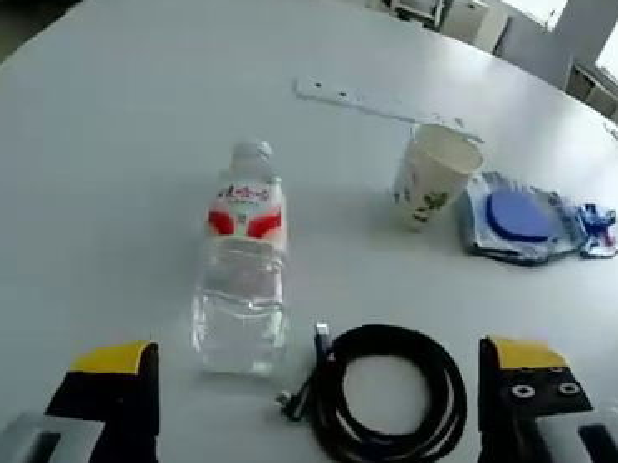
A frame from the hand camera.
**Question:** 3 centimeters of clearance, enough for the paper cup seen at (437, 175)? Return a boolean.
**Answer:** False

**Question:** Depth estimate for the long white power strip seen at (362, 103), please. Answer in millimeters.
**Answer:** 462 millimeters

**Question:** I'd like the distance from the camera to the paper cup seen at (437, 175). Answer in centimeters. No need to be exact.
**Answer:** 27 centimeters

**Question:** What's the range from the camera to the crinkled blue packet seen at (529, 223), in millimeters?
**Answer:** 360 millimeters

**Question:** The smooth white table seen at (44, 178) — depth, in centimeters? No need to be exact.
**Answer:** 23 centimeters

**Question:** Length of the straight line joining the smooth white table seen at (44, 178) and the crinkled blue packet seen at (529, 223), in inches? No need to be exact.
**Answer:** 20 inches

